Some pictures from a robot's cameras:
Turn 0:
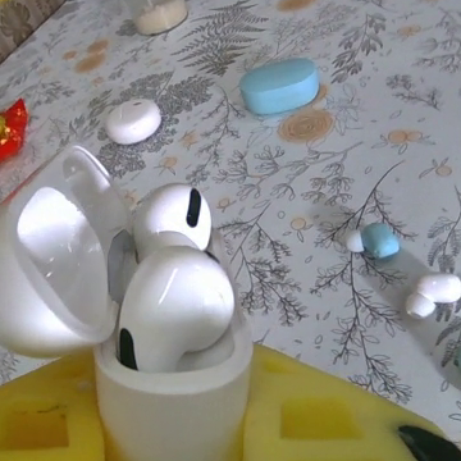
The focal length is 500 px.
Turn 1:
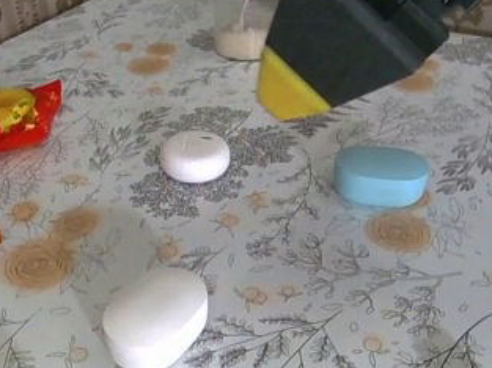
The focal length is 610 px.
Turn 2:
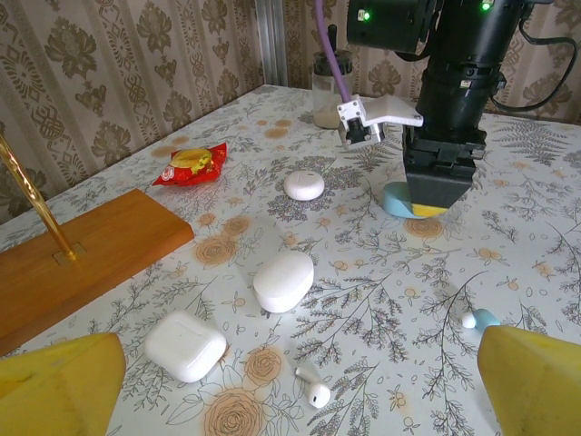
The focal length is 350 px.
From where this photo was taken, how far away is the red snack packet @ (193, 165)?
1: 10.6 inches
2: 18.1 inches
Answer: 2: 18.1 inches
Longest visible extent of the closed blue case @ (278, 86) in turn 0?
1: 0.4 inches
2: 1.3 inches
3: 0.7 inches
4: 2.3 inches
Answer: 4: 2.3 inches
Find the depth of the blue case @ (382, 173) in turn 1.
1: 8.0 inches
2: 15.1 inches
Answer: 2: 15.1 inches
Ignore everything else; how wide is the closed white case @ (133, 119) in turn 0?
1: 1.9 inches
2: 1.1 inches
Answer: 1: 1.9 inches
